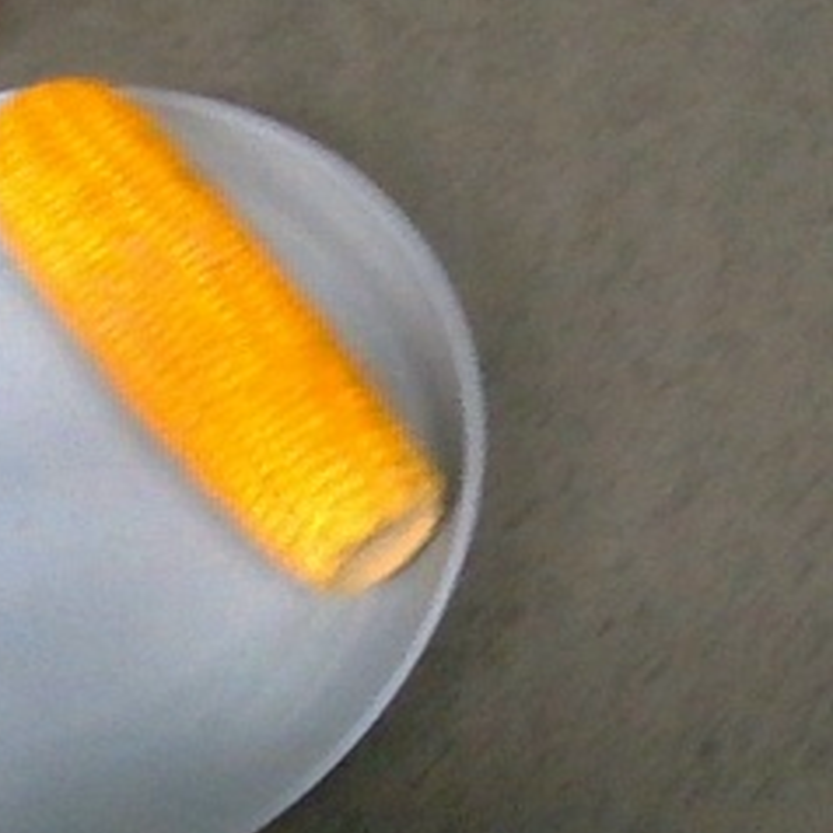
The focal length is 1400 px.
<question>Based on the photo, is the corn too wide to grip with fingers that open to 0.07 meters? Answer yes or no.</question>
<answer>no</answer>
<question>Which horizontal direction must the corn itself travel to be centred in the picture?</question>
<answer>right</answer>
